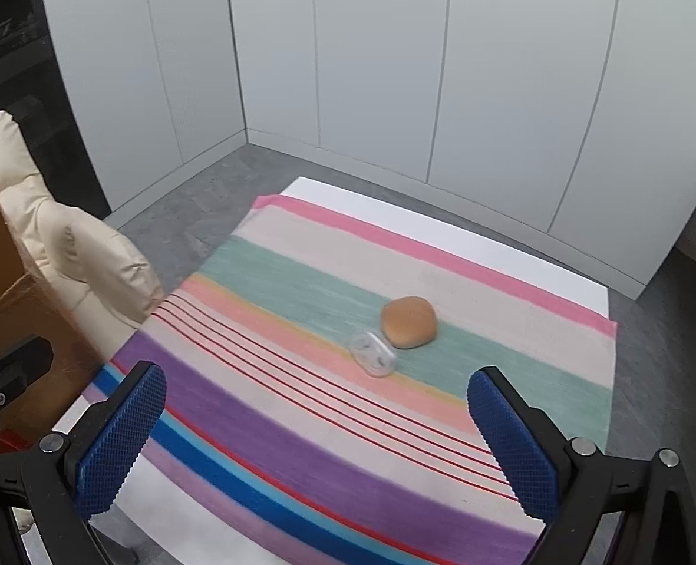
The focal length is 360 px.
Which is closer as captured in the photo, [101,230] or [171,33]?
[101,230]

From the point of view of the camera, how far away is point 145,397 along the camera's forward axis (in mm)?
89

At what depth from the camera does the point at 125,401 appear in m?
0.079

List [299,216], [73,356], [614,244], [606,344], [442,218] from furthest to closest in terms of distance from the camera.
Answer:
1. [442,218]
2. [614,244]
3. [299,216]
4. [606,344]
5. [73,356]

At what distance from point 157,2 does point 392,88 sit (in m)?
0.888

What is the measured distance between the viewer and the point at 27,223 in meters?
0.455

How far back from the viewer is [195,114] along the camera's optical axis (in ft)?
4.159

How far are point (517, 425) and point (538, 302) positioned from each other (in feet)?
1.359

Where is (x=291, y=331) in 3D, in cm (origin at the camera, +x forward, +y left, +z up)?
(40.0, 6.2, -5.5)

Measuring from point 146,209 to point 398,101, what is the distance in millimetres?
1041

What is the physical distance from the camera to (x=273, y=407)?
1.118 feet

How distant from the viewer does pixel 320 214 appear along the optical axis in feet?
1.757

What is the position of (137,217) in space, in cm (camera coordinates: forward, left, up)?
(123.8, 82.2, 25.1)

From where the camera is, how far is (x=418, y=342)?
15.13 inches

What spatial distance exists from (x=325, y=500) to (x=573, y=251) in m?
1.158

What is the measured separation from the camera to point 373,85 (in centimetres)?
108.8

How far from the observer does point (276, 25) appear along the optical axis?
1085 millimetres

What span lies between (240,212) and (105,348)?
0.912m

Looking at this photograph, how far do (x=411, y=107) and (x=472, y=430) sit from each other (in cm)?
103.8

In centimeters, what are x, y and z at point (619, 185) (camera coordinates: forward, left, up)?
(83.5, -82.2, 27.1)

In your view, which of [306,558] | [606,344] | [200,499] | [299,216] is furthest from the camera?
[299,216]

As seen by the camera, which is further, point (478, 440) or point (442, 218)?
point (442, 218)

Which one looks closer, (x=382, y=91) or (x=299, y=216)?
(x=299, y=216)
